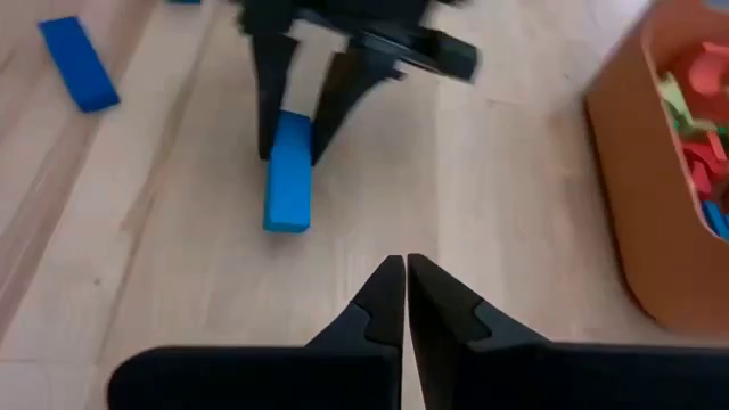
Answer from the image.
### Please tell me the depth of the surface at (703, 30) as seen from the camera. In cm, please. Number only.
30.9

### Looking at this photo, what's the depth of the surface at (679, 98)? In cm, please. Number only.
31.1

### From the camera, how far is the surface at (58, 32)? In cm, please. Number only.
25.0

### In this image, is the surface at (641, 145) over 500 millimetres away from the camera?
No

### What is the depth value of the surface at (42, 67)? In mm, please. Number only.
251

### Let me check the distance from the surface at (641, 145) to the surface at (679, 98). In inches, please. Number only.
3.9

